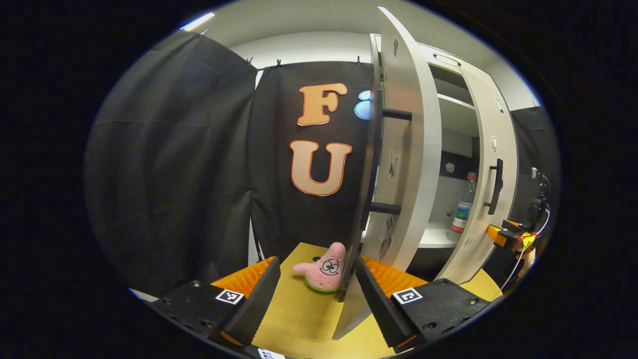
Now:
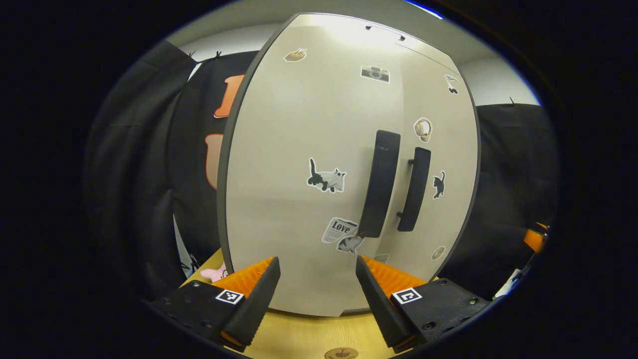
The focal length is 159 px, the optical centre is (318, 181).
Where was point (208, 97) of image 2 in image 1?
[284, 105]
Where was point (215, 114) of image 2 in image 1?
[299, 122]
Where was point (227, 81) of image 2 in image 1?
[302, 90]
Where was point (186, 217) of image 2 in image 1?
[263, 217]
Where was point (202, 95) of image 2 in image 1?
[276, 103]
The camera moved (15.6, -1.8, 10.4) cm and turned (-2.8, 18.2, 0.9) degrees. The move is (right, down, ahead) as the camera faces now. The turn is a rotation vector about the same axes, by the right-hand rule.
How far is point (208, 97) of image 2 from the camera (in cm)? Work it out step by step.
Same point in image 1: (284, 105)
Lens distortion: too large to triangulate
Depth ≈ 61.7 cm
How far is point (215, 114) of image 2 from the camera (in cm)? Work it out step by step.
Same point in image 1: (299, 122)
Lens distortion: too large to triangulate
Depth ≈ 62.7 cm
